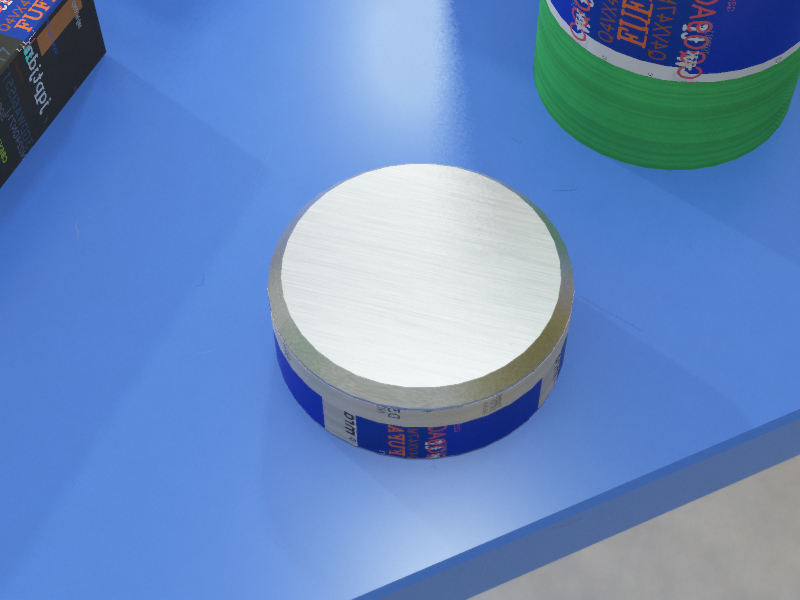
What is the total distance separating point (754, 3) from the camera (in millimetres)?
389

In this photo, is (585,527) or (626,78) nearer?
(585,527)

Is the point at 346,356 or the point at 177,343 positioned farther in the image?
the point at 177,343

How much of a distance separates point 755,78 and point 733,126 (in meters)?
0.020

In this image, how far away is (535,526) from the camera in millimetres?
372

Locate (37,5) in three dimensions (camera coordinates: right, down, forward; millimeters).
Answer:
(-115, -94, 437)

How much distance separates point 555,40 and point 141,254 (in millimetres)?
146

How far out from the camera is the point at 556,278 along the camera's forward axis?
37.6 cm

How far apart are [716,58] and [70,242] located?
0.672 feet

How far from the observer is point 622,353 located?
0.403 metres

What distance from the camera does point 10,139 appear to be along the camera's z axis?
0.437 metres

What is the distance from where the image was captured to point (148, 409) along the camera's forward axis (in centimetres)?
39.3

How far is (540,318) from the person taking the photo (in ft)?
1.207

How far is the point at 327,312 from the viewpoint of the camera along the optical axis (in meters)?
0.369

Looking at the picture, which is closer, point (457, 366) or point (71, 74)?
point (457, 366)

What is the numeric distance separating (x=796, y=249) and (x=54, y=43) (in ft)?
0.803

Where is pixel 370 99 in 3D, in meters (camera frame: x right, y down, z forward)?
(-0.010, -0.068, 0.464)
